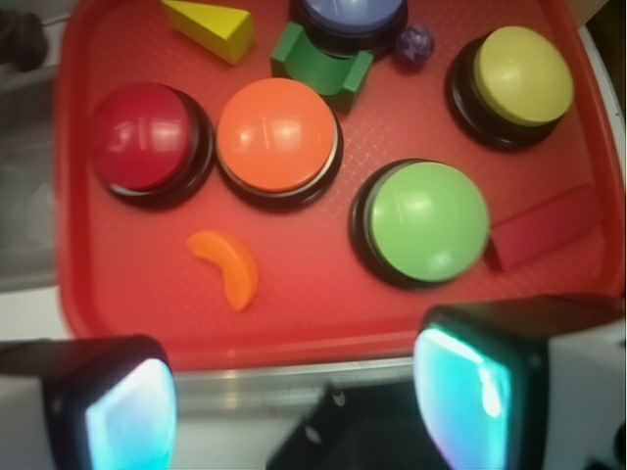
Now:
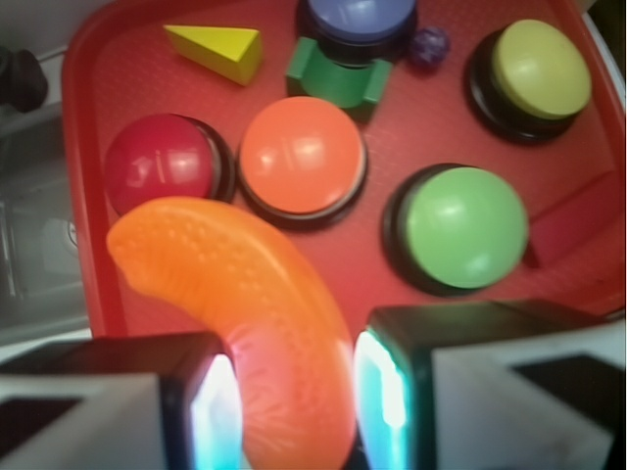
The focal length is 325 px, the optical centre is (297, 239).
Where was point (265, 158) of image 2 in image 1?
[241, 135]
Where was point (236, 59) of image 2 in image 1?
[225, 37]
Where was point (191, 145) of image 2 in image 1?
[174, 115]
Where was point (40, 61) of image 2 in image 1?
[44, 25]
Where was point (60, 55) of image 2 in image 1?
[63, 21]
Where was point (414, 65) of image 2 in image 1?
[399, 61]
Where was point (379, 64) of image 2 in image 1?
[361, 55]
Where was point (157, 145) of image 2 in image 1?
[141, 112]
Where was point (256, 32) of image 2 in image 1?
[247, 14]
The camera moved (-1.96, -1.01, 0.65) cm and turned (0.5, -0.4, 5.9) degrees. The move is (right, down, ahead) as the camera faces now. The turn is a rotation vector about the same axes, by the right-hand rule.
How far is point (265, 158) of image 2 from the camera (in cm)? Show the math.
In image 1: (241, 135)
Lens distortion: small
Without the rotation = (241, 135) rotated by (-0.5, 0.4, -5.9) degrees = (233, 144)
Parallax in x = 233 - 265 = -32 px
Pixels from centre = 233 - 297 = -64 px
Depth = (focal length × move right - pixels from centre × move ahead) / parallax = (325 × (-1.96) - (-64) × 0.65) / (-32) = (-637 - (-41.6)) / (-32) = -595.4 / (-32) = 18.6 cm
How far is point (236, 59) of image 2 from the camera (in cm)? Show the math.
In image 1: (225, 37)
Lens distortion: too large to triangulate
Estimated depth ≈ 19.5 cm
